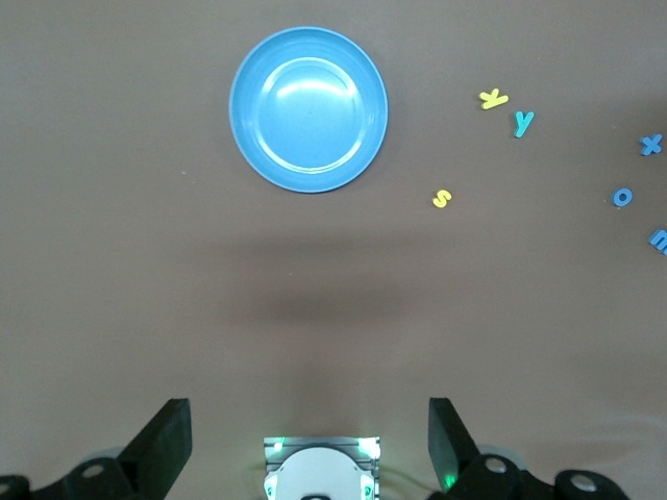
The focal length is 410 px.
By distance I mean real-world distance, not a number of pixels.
How far apart, point to point, are point (42, 89) and point (352, 191)? Answer: About 42.0 centimeters
Estimate the camera's range to point (42, 89). Answer: About 51.3 centimeters
how far away is point (363, 247) from point (303, 46) Answer: About 27.1 centimeters
Estimate depth: point (633, 279). Answer: About 59.5 centimeters
Point (363, 247) and point (303, 46): which one is nearer to the camera? Answer: Point (303, 46)
Estimate how far point (496, 165) lies from point (633, 279) in the physical scene. Answer: About 27.8 centimeters
